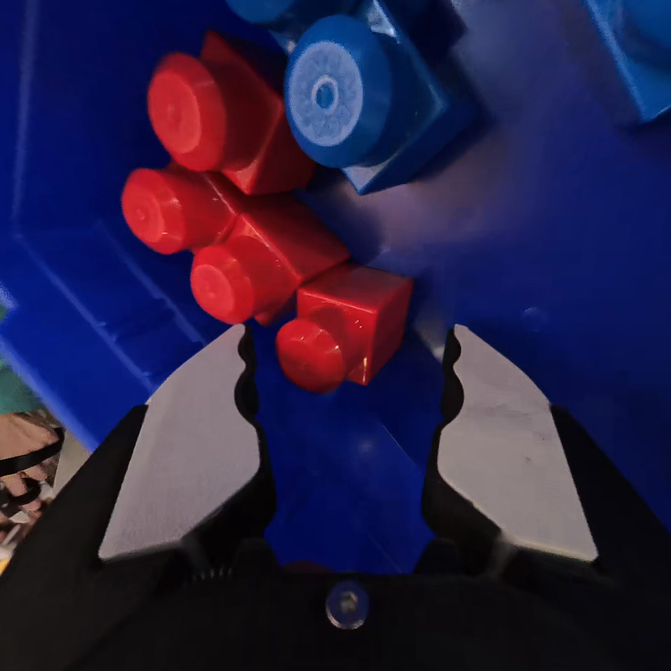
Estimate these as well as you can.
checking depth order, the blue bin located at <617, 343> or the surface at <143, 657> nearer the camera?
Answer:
surface at <143, 657>
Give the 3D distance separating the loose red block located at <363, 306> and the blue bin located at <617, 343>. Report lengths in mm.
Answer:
88
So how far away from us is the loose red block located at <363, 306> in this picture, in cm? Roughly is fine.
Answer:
12
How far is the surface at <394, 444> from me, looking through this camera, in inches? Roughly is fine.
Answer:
7
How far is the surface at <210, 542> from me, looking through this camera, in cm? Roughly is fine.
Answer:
6
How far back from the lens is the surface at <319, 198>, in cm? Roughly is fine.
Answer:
15
